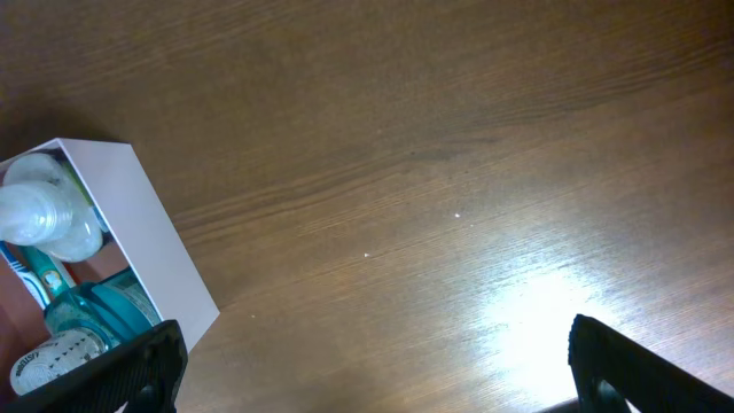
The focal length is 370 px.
**Question:** Tell me the distance between the camera and the toothbrush. Roughly is fine.
**Answer:** 34 cm

**Question:** Side offset from my fingertips to the toothbrush? Roughly is fine.
**Answer:** 31 cm left

